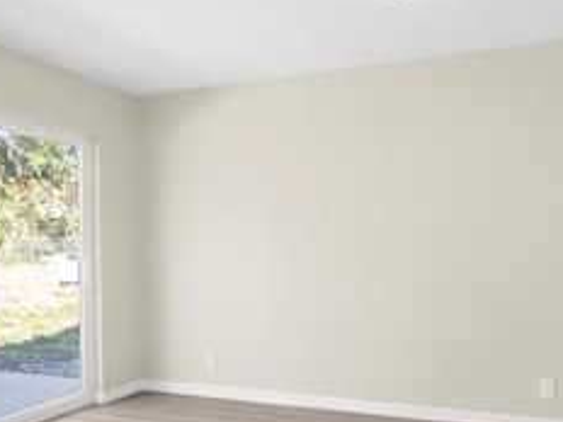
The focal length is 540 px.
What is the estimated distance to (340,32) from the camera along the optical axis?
3455 millimetres

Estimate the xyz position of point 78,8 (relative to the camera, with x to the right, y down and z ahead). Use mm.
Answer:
(-1095, -1093, 3168)

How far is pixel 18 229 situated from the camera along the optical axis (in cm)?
400

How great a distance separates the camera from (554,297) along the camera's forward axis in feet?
11.2

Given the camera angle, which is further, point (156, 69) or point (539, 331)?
point (156, 69)

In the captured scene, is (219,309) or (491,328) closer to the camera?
(491,328)

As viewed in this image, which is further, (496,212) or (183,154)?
(183,154)

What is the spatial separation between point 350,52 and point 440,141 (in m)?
0.88

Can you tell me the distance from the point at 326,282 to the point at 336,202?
0.62 metres

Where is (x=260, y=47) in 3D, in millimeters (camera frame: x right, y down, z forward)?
(-114, -1068, 3729)

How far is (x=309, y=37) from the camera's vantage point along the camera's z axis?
3544 mm

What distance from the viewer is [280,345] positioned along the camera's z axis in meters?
4.24

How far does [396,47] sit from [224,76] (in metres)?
1.39

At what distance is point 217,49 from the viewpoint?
3778 millimetres

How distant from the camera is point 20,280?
401 cm

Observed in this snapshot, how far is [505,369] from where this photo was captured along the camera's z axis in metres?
3.48

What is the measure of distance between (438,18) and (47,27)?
2.34m

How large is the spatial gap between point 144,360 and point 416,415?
7.97 feet

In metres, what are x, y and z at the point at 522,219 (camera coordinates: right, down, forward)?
(1.64, 0.07, 3.53)

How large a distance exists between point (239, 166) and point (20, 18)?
5.89 ft

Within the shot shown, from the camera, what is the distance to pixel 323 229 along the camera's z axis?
4148 mm
